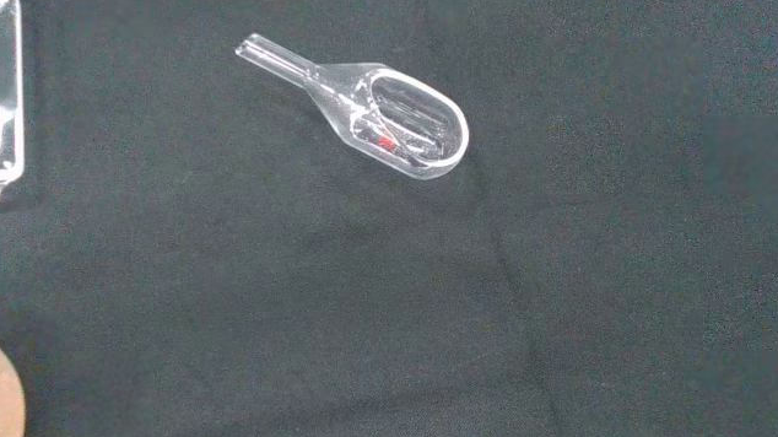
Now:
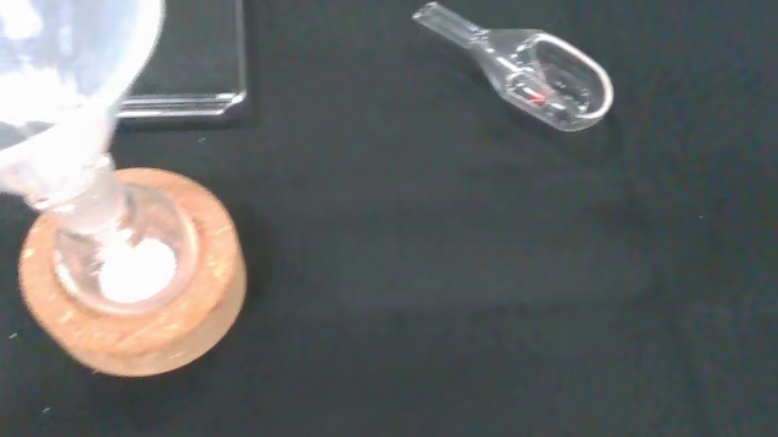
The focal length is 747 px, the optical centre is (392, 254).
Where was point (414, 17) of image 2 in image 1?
[235, 53]
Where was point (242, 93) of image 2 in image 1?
[21, 166]
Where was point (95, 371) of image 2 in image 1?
out of view
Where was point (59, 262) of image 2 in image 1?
out of view
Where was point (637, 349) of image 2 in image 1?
out of view
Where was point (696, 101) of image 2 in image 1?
[569, 128]
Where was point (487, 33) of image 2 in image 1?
[321, 69]
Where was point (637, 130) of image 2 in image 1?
[504, 170]
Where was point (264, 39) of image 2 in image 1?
[50, 91]
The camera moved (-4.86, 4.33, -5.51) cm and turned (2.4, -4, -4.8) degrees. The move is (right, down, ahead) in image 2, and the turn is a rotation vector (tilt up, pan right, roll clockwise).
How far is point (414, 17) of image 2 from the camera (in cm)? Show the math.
Match in image 1: (235, 53)
Lens distortion: small
Corrected for the turn = (235, 53) rotated by (-2.4, 4, 4.8) degrees = (306, 78)
Shift in x = 306 − 414 = -108 px
Pixels from centre = 306 − 392 = -86 px
Depth = (focal length × move right − pixels from centre × move ahead) ÷ shift = (747 × (-4.86) − (-86) × (-5.51)) ÷ (-108) = (-3630.42 − 473.86) ÷ (-108) = -4104.28 ÷ (-108) = 38.0 cm
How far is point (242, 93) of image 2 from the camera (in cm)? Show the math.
Match in image 1: (21, 166)
Lens distortion: small
Corrected for the turn = (21, 166) rotated by (-2.4, 4, 4.8) degrees = (92, 172)
Shift in x = 92 − 242 = -150 px
Pixels from centre = 92 − 392 = -300 px
Depth = (focal length × move right − pixels from centre × move ahead) ÷ shift = (747 × (-4.86) − (-300) × (-5.51)) ÷ (-150) = (-3630.42 − 1653) ÷ (-150) = -5283.42 ÷ (-150) = 35.2 cm
